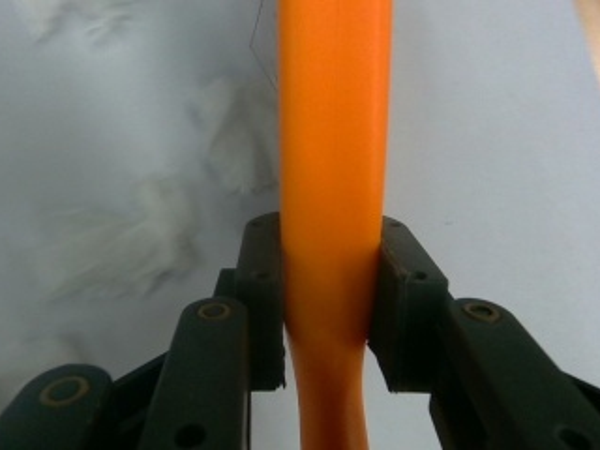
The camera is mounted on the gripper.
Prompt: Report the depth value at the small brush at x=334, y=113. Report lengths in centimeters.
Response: Close to 7.8 centimeters.

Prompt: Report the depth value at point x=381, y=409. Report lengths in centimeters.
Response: Close to 16.6 centimeters.

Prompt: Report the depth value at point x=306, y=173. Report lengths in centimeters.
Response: Close to 8.2 centimeters.

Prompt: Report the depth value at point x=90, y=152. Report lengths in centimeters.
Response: Close to 13.0 centimeters.

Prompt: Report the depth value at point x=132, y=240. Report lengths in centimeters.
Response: Close to 13.4 centimeters.

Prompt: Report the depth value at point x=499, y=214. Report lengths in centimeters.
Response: Close to 17.7 centimeters.

